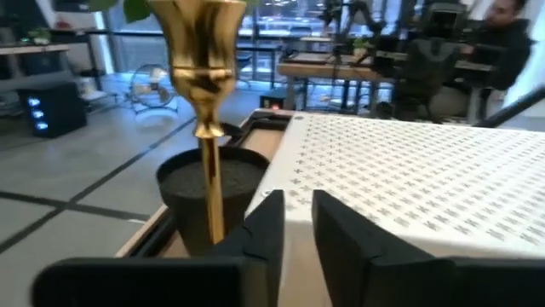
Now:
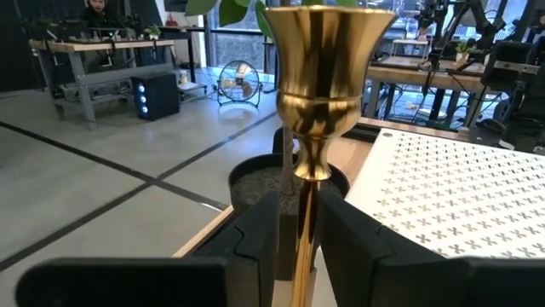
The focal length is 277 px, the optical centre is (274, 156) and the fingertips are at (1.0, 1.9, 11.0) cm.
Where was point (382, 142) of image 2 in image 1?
[295, 125]
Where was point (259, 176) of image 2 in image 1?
[187, 171]
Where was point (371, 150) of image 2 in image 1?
[285, 132]
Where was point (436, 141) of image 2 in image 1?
[338, 119]
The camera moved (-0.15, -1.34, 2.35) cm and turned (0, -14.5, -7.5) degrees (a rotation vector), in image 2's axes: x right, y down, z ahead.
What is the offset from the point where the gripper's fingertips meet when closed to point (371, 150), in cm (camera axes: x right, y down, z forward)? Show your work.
In image 1: (285, 132)
Lens distortion: small
Corrected for the turn = (285, 132) rotated by (0, 14.5, 7.5) degrees = (361, 137)
Shift in y = 137 - 150 = -13 px
Pixels from centre = 137 - 156 = -19 px
Depth = (focal length * move down - pixels from centre * move ahead) / shift = (277 * (-1.34) - (-19) * 2.35) / (-13) = (-371.18 - (-44.65)) / (-13) = -326.53 / (-13) = 25.1 cm
Right of the camera = (x - centre x) * depth / focal length = (371 - 274) * 25.1 / 277 = 8.8 cm
Down from the camera = (y - centre y) * depth / focal length = (150 - 156) * 25.1 / 277 = -0.5 cm
Offset = (right, down, depth) - fingertips = (8.8, -0.5, 25.1) - (1.0, 1.9, 11.0) = (7.8, -2.4, 14.1) cm
Between the fingers? no
